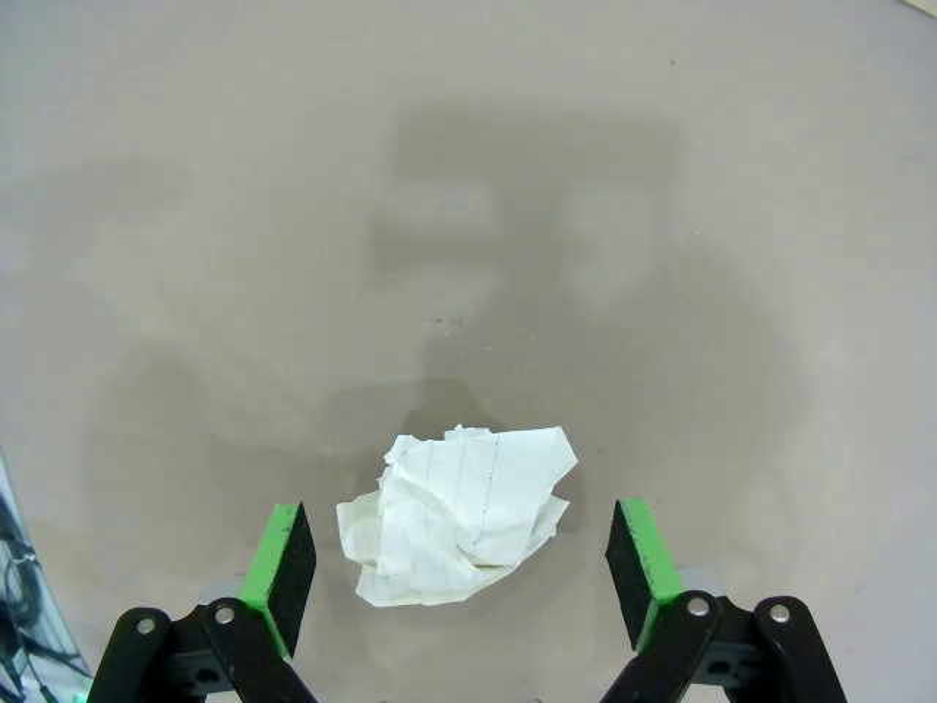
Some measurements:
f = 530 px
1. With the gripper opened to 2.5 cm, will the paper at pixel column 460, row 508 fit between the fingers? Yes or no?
no
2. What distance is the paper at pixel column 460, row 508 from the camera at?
12.5 cm
